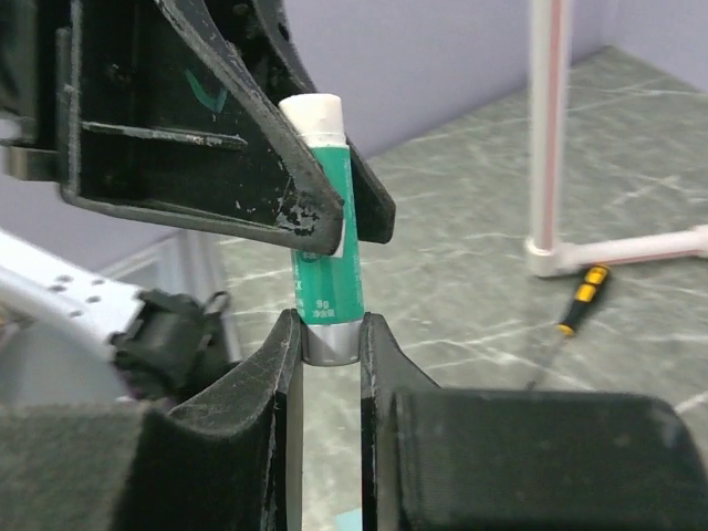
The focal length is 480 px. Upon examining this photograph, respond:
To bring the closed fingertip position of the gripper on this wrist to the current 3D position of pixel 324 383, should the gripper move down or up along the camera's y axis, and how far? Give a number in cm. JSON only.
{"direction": "down", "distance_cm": 11.0}

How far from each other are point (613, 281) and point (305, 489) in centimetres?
37.9

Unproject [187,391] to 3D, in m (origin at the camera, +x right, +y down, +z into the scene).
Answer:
(-0.166, 0.125, 0.480)

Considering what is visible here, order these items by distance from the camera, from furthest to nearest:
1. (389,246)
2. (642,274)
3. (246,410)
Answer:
(389,246)
(642,274)
(246,410)

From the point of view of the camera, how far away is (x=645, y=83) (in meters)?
0.689

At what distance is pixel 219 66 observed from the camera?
0.400 ft

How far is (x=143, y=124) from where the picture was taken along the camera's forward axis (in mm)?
141

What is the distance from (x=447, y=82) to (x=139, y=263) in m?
0.547

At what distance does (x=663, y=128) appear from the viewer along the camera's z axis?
62.2cm

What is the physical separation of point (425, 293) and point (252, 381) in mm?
481

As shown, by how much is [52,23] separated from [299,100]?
76mm

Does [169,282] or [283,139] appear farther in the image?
[169,282]

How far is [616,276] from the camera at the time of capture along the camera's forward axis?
506 mm

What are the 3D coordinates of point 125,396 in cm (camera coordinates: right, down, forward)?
(-27.5, 15.7, 57.7)

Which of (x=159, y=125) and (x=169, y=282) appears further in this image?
(x=169, y=282)

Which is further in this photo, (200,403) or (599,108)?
(599,108)

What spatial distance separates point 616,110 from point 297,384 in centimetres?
72.5

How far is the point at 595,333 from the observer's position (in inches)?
18.65

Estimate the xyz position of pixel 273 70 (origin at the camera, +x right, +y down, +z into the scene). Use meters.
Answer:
(-0.026, -0.062, 0.152)

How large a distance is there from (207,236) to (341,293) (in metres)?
0.640

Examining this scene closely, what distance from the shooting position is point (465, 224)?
0.609 meters

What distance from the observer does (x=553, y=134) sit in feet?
1.253

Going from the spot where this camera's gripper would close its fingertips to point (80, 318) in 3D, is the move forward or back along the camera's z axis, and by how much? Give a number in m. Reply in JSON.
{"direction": "forward", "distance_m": 0.273}

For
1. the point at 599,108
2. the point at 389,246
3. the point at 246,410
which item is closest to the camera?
the point at 246,410

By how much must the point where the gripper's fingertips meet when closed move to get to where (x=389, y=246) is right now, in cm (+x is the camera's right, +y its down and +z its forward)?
(5.0, -4.3, 47.1)

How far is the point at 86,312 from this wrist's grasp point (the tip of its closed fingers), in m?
0.362

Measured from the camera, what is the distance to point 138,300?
1.477 ft
